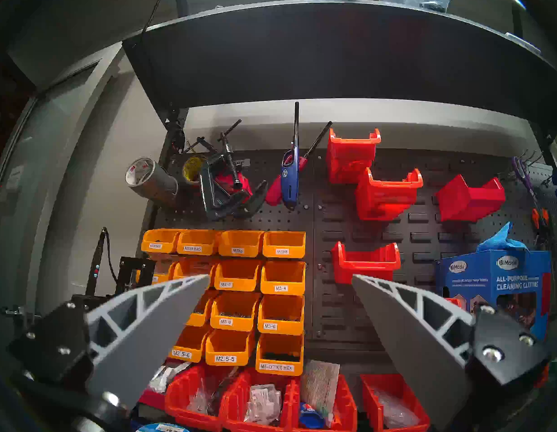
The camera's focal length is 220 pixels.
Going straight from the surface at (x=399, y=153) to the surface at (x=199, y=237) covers 0.588 m.
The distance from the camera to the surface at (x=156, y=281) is 0.478 m.
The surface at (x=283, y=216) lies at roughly 0.578 m from the camera.
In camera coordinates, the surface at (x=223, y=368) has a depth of 0.436 m.
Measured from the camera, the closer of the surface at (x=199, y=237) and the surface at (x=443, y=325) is the surface at (x=443, y=325).
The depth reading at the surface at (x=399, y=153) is 0.598 m.
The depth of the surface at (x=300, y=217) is 0.570 m.
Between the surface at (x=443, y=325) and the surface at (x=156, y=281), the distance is 0.547 m.
